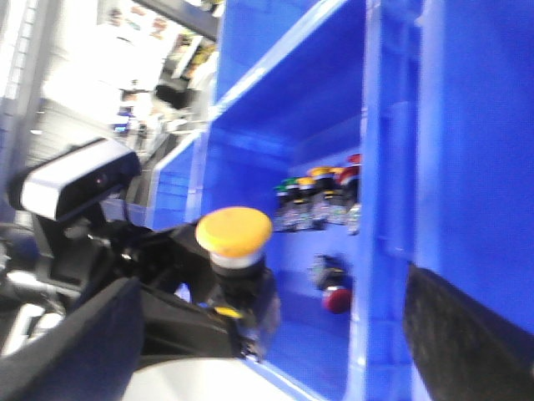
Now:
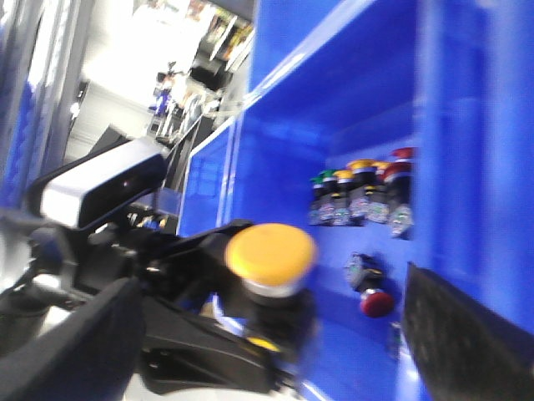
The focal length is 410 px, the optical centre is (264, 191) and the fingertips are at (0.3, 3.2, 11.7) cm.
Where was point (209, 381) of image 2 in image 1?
[179, 352]
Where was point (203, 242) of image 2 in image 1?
[172, 233]
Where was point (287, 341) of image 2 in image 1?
[248, 308]
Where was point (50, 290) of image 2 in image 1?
[25, 286]
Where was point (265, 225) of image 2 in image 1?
[228, 208]
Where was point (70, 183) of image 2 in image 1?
[49, 177]
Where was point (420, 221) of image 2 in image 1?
[365, 207]
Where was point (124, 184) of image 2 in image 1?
[98, 181]
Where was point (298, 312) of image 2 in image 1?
[257, 282]
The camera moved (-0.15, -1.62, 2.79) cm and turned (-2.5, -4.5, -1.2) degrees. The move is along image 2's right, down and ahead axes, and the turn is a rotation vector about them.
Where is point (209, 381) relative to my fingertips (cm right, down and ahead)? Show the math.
In image 1: (179, 352)
Lens distortion: small
Without the rotation = (179, 352) rotated by (2.5, 4.5, 1.2) degrees = (210, 328)
Disparity in y = 328 - 381 = -53 px
Pixels from centre = 328 - 191 = 137 px
Depth = (focal length × move down - pixels from centre × move ahead) / disparity = (410 × (-1.62) - 137 × 2.79) / (-53) = (-664.2 - 382.23) / (-53) = -1046.43 / (-53) = 19.7 cm
Right of the camera = (x - centre x) × depth / focal length = (209 - 264) × 19.7 / 410 = -2.6 cm
Down from the camera = (y - centre y) × depth / focal length = (381 - 191) × 19.7 / 410 = 9.1 cm
From the fingertips = (right, down, depth) - fingertips = (-2.6, 9.1, 19.7) - (0.3, 3.2, 11.7) = (-2.9, 5.9, 8.0) cm
If I closed now, would that point be between the fingertips? no
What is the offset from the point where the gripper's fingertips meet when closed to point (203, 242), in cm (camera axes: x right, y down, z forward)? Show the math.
In image 1: (172, 233)
Lens distortion: small
Without the rotation = (172, 233) rotated by (2.5, 4.5, 1.2) degrees = (205, 213)
Disparity in y = 213 - 242 = -29 px
Pixels from centre = 213 - 191 = 22 px
Depth = (focal length × move down - pixels from centre × move ahead) / disparity = (410 × (-1.62) - 22 × 2.79) / (-29) = (-664.2 - 61.38) / (-29) = -725.58 / (-29) = 25.0 cm
Right of the camera = (x - centre x) × depth / focal length = (203 - 264) × 25.0 / 410 = -3.7 cm
Down from the camera = (y - centre y) × depth / focal length = (242 - 191) × 25.0 / 410 = 3.1 cm
From the fingertips = (right, down, depth) - fingertips = (-3.7, 3.1, 25.0) - (0.3, 3.2, 11.7) = (-4.0, -0.1, 13.3) cm
If I closed now, would that point be between the fingertips? no
